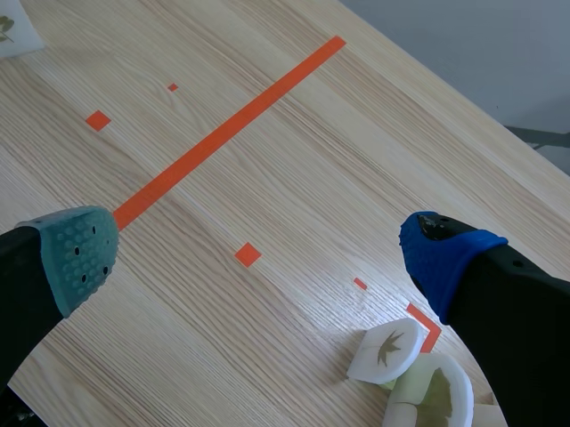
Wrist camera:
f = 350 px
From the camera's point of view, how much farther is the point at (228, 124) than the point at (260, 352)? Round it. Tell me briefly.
Roughly 8 centimetres.

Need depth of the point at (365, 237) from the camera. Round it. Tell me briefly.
39 centimetres.

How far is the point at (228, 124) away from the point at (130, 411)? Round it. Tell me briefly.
approx 30 centimetres

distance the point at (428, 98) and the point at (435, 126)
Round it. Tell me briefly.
Close to 5 centimetres.

